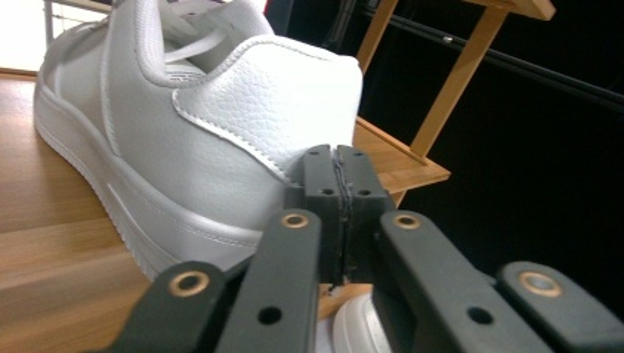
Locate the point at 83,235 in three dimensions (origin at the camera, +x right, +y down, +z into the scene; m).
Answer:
(-0.098, 0.025, 0.136)

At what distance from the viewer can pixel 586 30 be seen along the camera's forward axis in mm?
923

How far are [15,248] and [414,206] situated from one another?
1.34 metres

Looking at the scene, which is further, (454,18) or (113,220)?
(454,18)

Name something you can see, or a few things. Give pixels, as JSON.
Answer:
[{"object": "sneaker", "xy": [198, 124]}]

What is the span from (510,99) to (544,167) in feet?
0.81

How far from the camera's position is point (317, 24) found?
1468 mm

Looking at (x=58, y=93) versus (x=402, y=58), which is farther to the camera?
(x=402, y=58)

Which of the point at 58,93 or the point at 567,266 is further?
the point at 567,266

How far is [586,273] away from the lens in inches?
38.71

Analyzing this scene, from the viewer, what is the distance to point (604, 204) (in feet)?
3.06

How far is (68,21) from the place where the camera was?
131.5 centimetres

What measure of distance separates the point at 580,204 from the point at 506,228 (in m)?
0.22

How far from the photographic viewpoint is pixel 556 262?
1.03 meters

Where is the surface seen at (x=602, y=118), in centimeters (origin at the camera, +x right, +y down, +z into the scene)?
(83.6, -16.6, 91.8)

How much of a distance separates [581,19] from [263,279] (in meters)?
1.27

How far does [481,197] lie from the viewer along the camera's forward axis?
1155 mm

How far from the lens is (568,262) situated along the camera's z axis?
1.01 m
